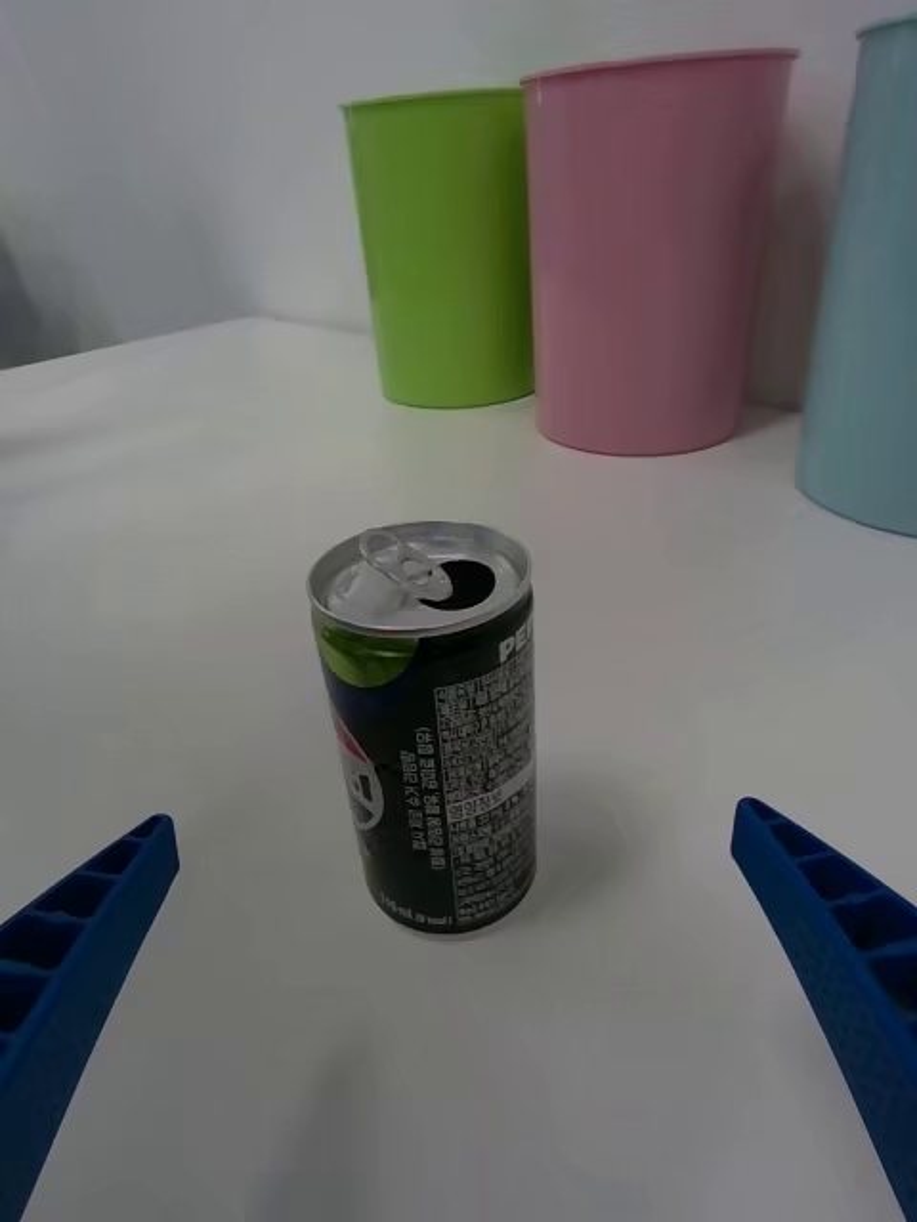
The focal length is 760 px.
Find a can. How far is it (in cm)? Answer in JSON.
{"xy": [425, 736], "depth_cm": 16.8}
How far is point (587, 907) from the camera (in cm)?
21.2
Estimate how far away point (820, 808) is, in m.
0.238
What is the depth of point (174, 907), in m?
0.222
